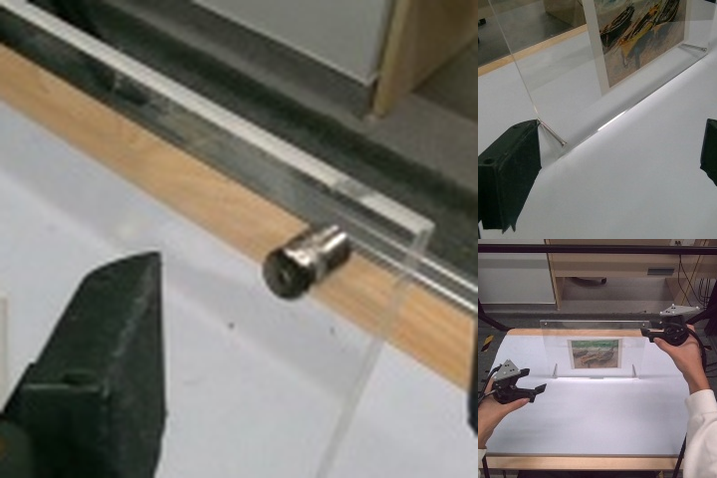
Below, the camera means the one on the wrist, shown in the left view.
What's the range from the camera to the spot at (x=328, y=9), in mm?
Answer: about 1503 millimeters
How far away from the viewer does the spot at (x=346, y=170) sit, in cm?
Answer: about 144.3 centimeters
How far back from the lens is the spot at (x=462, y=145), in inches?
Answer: about 59.8 inches
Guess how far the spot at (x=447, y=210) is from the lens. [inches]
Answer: about 54.3 inches
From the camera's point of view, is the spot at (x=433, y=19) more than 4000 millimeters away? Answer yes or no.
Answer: no
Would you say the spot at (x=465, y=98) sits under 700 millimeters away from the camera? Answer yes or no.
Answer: no
